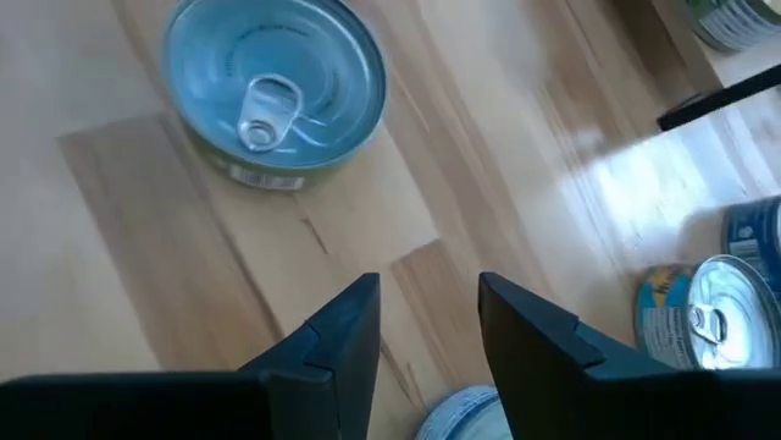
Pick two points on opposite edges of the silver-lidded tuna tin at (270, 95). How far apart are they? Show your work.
Actual span: about 8.1 cm
Edge pixels: (171, 95), (385, 95)
Apparent span = 385 - 171 = 214 px
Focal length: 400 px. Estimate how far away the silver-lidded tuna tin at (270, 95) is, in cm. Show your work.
Depth = focal length * actual span / apparent span = 400 * 8.1 / 214 = 15.1 cm
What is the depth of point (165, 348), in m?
0.148
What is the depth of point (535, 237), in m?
0.225
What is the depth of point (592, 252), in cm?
23.8
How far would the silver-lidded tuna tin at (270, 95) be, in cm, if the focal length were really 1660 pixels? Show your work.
Depth = focal length * actual span / apparent span = 1660 * 8.1 / 214 = 62.8 cm
